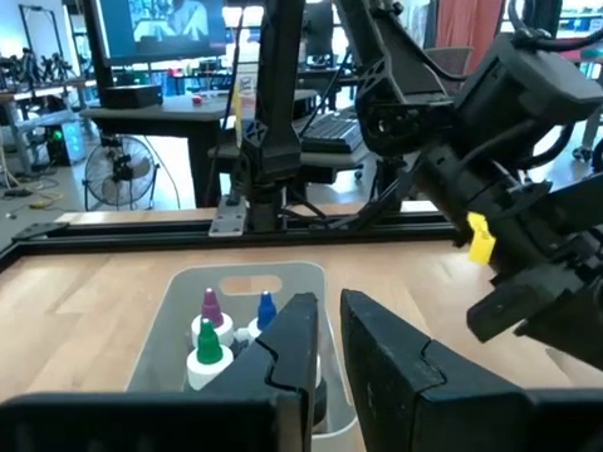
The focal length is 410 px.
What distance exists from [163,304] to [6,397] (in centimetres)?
16.5

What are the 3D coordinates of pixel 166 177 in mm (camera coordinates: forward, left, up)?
(3353, 1126, 402)

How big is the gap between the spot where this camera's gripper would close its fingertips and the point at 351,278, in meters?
0.411

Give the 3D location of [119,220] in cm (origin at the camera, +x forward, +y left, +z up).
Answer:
(66.7, 30.3, 0.9)

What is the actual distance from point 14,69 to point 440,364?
473.2 centimetres

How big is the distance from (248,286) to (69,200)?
10.775 feet

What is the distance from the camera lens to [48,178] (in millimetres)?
3768

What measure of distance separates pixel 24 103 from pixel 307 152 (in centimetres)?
409.0

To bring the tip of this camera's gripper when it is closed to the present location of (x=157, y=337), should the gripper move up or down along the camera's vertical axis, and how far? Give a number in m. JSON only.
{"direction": "down", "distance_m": 0.061}

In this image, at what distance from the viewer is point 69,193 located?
337.7 cm

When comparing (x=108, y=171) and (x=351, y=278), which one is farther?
(x=108, y=171)

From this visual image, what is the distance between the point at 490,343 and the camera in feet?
1.299

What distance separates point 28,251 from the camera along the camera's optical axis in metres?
0.575

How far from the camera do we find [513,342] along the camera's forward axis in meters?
0.396

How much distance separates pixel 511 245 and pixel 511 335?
6.61 inches

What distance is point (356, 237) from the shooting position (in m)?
0.602

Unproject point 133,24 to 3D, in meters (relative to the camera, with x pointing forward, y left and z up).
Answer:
(1.024, 0.429, 0.516)

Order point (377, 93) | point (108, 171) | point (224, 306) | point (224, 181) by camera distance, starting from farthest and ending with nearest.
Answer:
1. point (108, 171)
2. point (224, 181)
3. point (224, 306)
4. point (377, 93)

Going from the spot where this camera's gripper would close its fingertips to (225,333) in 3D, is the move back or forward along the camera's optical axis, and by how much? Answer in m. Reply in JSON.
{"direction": "forward", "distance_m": 0.148}

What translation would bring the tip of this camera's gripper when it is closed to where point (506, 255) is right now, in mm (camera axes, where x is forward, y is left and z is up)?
(178, -137, 0)

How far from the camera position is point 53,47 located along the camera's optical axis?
417.4 cm

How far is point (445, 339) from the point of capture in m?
0.400

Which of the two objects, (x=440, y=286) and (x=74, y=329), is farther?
(x=440, y=286)

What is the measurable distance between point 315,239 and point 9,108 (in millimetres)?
4148

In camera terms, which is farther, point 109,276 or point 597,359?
point 109,276

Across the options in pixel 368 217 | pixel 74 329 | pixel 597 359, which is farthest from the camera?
pixel 368 217

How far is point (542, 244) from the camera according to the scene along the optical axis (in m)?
0.271
